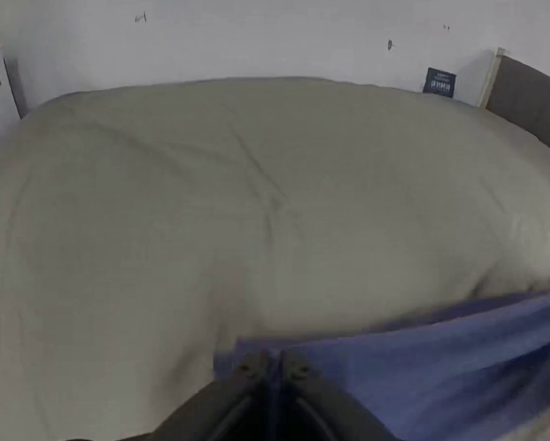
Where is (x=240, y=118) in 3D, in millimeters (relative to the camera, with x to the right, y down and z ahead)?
(-76, -228, 590)

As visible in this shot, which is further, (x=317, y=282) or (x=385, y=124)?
(x=385, y=124)

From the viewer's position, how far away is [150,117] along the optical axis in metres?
0.598

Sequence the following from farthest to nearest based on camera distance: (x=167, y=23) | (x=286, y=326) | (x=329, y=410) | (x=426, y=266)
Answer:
(x=167, y=23) > (x=426, y=266) > (x=286, y=326) > (x=329, y=410)

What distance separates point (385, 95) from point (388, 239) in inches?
30.75

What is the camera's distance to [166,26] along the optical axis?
82.5 centimetres

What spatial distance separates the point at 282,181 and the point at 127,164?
0.880ft

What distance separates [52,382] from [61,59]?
4.045 ft

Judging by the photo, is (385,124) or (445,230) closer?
(445,230)

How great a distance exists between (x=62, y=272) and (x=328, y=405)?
331 millimetres

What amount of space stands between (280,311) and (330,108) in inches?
23.54

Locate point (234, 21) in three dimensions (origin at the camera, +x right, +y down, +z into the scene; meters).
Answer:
(-0.149, -0.740, 0.856)

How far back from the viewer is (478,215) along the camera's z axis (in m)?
0.388

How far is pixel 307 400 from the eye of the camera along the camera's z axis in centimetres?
7.0

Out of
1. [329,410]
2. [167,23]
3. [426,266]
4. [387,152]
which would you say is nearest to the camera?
[329,410]

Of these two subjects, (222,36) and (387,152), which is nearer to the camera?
(387,152)

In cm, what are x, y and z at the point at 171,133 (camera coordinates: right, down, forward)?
(-20.8, -17.8, 51.9)

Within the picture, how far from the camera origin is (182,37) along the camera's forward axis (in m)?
0.866

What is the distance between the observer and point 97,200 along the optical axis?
1.168ft

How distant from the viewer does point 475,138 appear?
66.7 cm

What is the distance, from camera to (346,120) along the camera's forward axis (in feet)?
2.045

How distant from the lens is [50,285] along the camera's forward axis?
248mm

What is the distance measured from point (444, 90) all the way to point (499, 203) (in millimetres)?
985
